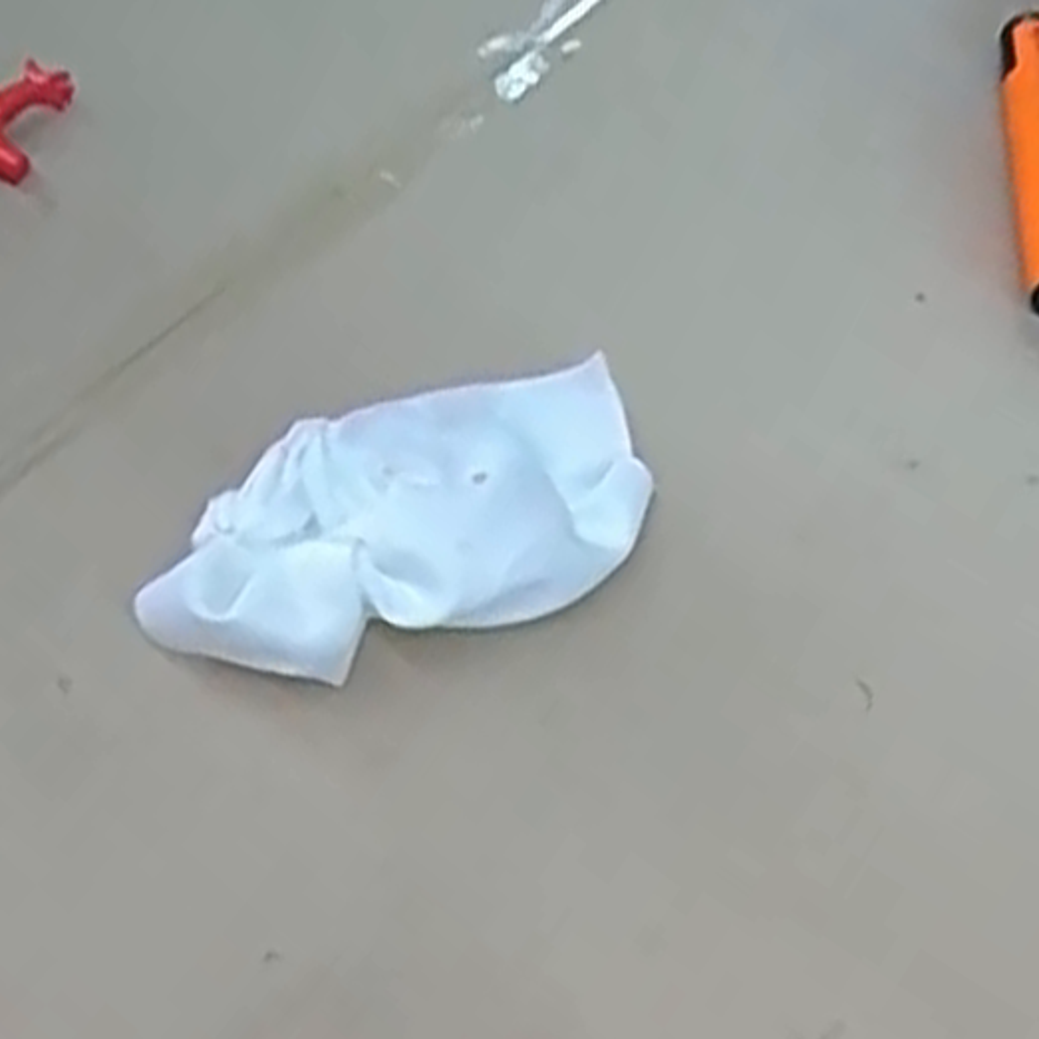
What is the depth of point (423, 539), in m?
0.284
